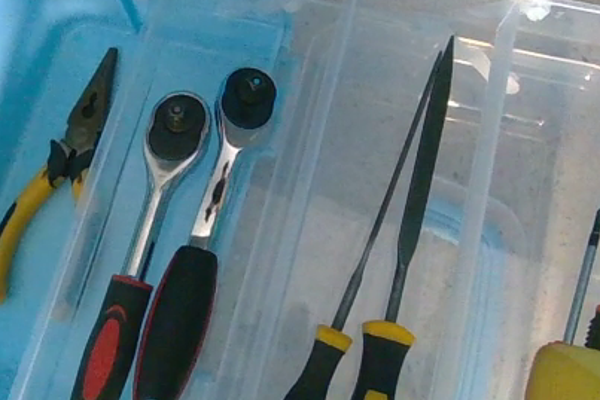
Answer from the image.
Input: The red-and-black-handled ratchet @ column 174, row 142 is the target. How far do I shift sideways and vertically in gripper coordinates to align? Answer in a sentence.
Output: Aligning the claw with the red-and-black-handled ratchet @ column 174, row 142 in the gripper's own frame takes 0.025 m left and 0.030 m down.
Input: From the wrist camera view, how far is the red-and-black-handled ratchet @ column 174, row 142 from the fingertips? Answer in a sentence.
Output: The separation between the fingertips and the red-and-black-handled ratchet @ column 174, row 142 measures 0.164 m.
